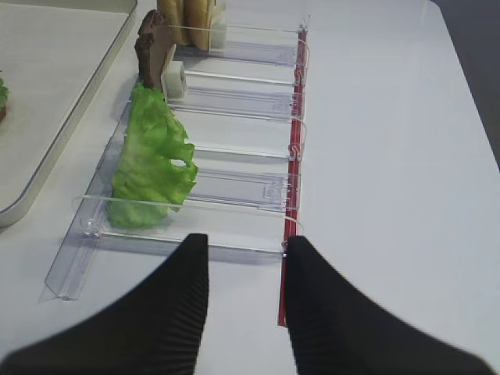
From the tips of the fingers, how far forward along the approach axis is the lettuce at [149, 160]? -> 17.7 centimeters
